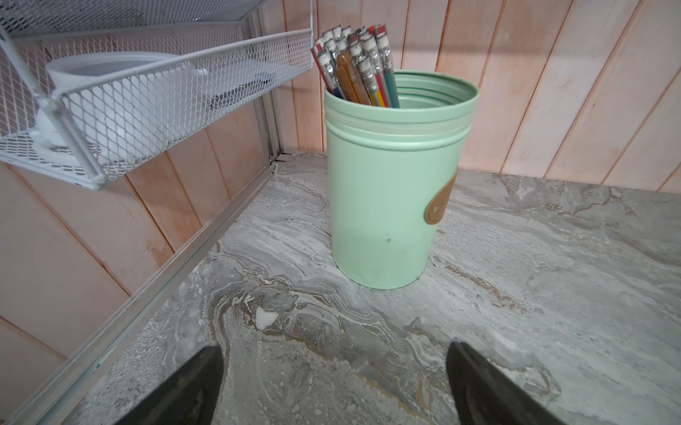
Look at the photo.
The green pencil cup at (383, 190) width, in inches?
Around 3.8 in, I'd say.

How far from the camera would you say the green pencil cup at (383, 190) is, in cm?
That's 16.6 cm.

